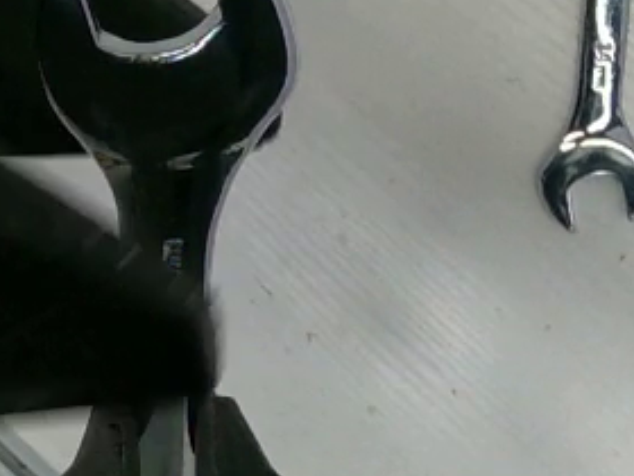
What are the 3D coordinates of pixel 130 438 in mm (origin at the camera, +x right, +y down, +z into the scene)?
(-24, 26, 113)

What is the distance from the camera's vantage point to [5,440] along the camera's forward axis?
343mm

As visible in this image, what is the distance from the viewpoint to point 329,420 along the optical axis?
1.016ft

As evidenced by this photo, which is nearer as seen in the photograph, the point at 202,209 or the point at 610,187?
the point at 202,209

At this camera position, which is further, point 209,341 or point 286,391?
point 286,391

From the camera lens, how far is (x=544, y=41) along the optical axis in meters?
0.276

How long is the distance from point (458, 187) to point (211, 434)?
7.27 inches

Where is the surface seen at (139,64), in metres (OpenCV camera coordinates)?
(-0.023, -0.022, 0.113)

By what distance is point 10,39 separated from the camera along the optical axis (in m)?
0.125

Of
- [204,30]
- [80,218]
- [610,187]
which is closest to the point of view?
[80,218]

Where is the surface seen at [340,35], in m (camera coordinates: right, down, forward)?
(0.007, -0.064, 0.289)

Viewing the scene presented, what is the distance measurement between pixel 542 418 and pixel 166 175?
0.691 ft

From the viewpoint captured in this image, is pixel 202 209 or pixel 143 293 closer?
pixel 143 293

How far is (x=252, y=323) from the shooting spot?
310 millimetres

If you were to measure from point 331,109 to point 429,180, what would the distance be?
0.125 feet

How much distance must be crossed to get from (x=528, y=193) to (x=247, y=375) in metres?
0.111

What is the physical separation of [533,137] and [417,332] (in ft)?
0.231

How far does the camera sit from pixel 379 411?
305 millimetres

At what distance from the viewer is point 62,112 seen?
115 mm

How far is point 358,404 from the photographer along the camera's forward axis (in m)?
0.306

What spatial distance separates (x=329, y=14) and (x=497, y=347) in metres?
0.118

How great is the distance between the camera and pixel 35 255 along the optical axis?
0.272 feet

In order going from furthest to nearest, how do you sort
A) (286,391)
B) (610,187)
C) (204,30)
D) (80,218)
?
1. (286,391)
2. (610,187)
3. (204,30)
4. (80,218)
